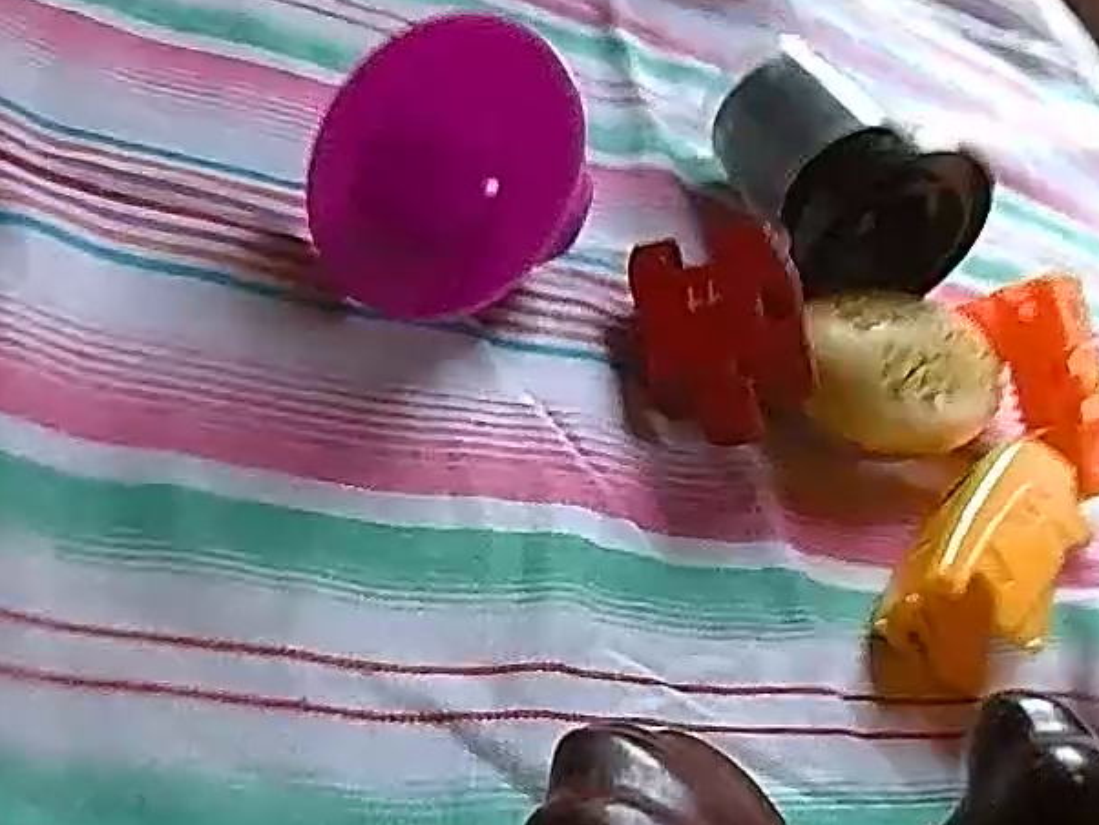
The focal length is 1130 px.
Prompt: Does the red puzzle block at pixel [722, 342] fit in 70 millimeters of space side to side? Write 1 for yes and 0 for no.
Response: 1

Prompt: The striped bedcover and the red puzzle block at pixel [722, 342]: which one is nearer to the camera?
Response: striped bedcover

